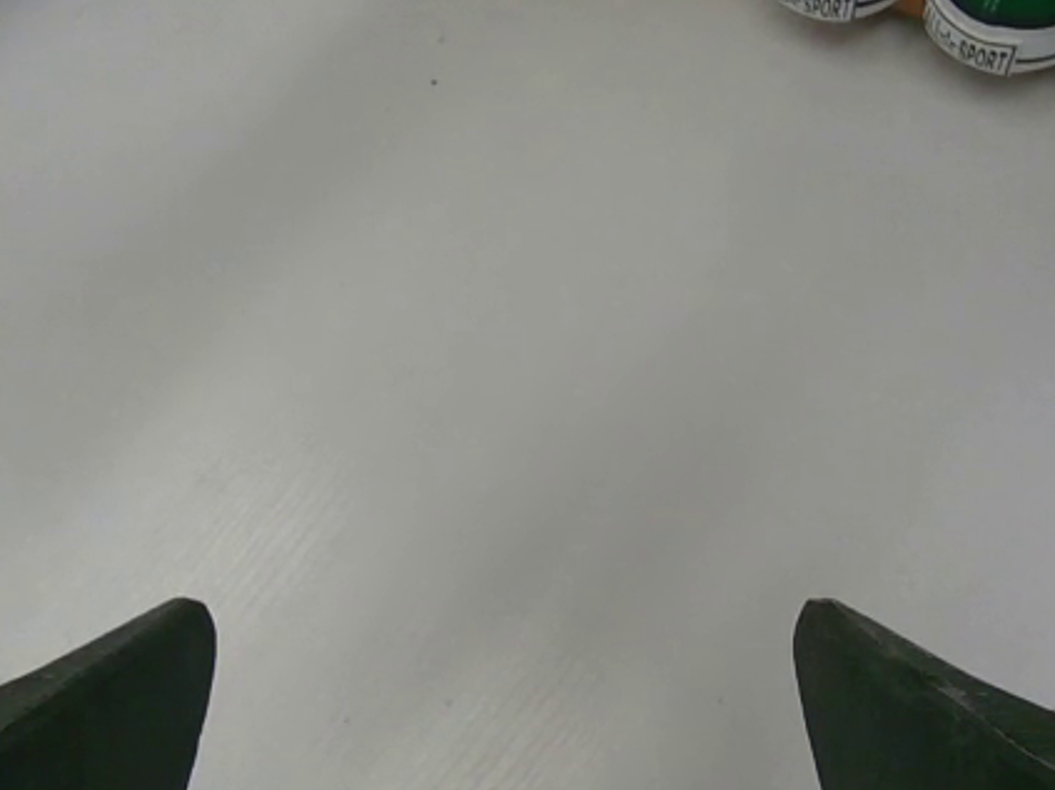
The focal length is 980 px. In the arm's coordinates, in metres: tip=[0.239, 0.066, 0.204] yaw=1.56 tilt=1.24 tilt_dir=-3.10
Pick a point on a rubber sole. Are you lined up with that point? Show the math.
Rubber sole: pixel (1001, 51)
Where the gripper would land if lowered vertically: (600, 760)
Error right in the image ~ 0.154 m
Error up in the image ~ 0.238 m
Image right, in the arm's axes = (cos(yaw), sin(yaw)) = (cos(1.56), sin(1.56)) = (0.011, 1.000)
Image up, in the arm's axes = (-sin(yaw), cos(yaw)) = (-1.000, 0.011)
Move = error right * image right + error up * image up = 0.154 * (0.011, 1.000) + 0.238 * (-1.000, 0.011) = (-0.236, 0.157) m
Target = tip + move = (0.239, 0.066) + (-0.236, 0.157) = (0.003, 0.223) m
Length of the move = sqrt((-0.236)**2 + 0.157**2) = 0.283 m
Lined up (within 0.02 m)? 0.283 >= 0.02, so no
